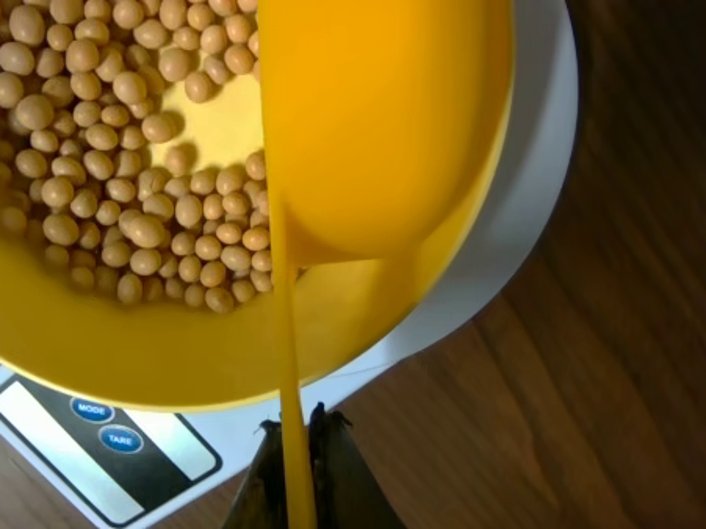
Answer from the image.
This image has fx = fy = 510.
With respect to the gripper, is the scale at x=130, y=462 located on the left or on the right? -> left
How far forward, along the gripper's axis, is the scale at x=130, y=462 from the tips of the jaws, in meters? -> 0.062 m
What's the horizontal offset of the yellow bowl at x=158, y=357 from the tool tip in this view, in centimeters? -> left by 3.4 cm
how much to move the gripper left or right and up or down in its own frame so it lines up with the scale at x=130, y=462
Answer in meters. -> left by 0.056 m, down by 0.060 m
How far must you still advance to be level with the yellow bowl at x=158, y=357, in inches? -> 1.5 in
